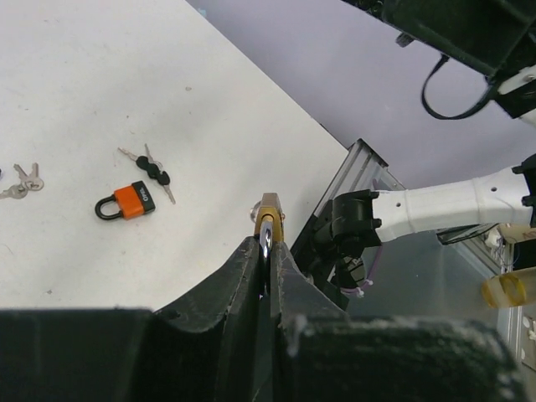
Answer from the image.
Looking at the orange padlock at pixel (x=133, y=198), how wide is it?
4.2 centimeters
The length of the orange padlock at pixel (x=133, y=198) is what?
7.1 centimeters
